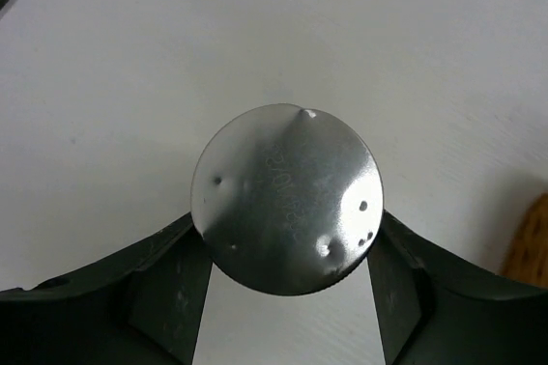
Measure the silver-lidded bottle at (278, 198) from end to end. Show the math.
Real span ≈ 5.7 cm
Endpoints: (192, 181), (380, 220)
Span in the image = √((380 - 192)² + (220 - 181)²) = 192 px
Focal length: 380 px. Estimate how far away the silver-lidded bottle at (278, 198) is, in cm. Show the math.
Distance = focal length · real span / span in the image = 380 · 5.7 / 192 = 11.3 cm
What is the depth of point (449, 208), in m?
0.269
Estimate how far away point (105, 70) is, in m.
0.276
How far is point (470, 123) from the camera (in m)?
0.283
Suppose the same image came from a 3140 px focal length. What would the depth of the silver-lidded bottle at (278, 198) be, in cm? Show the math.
Distance = focal length · real span / span in the image = 3140 · 5.7 / 192 = 93.2 cm
